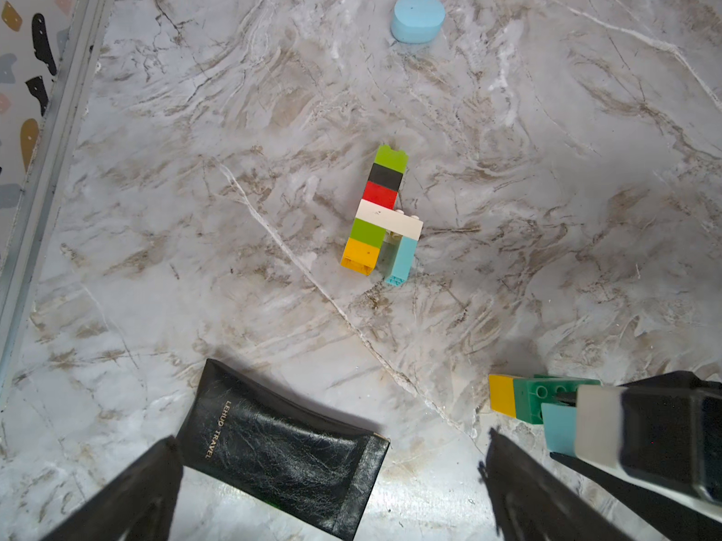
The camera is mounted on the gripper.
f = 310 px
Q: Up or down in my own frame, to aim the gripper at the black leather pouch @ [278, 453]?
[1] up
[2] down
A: 2
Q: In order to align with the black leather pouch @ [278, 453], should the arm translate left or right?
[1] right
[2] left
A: 2
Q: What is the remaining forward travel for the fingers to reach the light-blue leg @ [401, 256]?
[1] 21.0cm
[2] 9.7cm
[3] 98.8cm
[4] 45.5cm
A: 1
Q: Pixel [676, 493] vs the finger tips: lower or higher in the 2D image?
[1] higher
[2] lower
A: 2
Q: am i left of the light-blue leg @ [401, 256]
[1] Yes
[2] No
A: 1
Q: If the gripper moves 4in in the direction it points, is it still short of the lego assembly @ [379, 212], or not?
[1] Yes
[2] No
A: 1
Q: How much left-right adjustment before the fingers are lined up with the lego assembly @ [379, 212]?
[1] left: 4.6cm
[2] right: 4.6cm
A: 2
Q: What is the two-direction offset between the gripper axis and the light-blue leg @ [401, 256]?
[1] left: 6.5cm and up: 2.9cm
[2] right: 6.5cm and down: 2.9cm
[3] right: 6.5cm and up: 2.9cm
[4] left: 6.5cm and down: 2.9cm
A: 2
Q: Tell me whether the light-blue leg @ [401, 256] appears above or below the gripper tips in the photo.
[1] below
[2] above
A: 2
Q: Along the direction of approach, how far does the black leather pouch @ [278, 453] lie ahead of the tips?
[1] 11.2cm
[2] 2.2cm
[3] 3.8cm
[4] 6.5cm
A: 1
